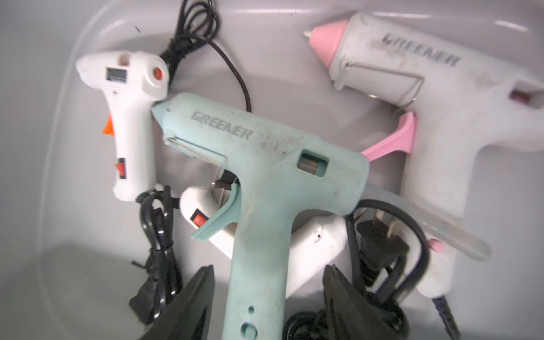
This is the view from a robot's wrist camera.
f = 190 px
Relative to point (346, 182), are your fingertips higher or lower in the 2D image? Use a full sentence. In the 2D image, the fingertips appear lower than point (346, 182).
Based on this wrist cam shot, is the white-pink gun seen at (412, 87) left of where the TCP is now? no
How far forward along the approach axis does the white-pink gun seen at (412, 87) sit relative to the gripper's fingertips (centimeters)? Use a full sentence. Only counting the approach direction, the white-pink gun seen at (412, 87) is forward of the fingertip plane by 6.8 cm.
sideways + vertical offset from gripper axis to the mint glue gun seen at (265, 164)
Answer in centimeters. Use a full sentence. To line the gripper up with the mint glue gun seen at (265, 164) in its own frame, it should move 0.2 cm left and 3.8 cm up.
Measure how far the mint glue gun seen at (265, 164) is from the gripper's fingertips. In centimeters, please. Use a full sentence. From the fingertips, the distance to the mint glue gun seen at (265, 164) comes to 5.6 cm.
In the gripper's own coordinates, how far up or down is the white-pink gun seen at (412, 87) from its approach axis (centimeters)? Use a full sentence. The gripper's vertical error to the white-pink gun seen at (412, 87), expressed in its own frame, is 7.6 cm up.
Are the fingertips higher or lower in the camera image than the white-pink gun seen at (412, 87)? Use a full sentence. In the camera image, the fingertips appear lower than the white-pink gun seen at (412, 87).
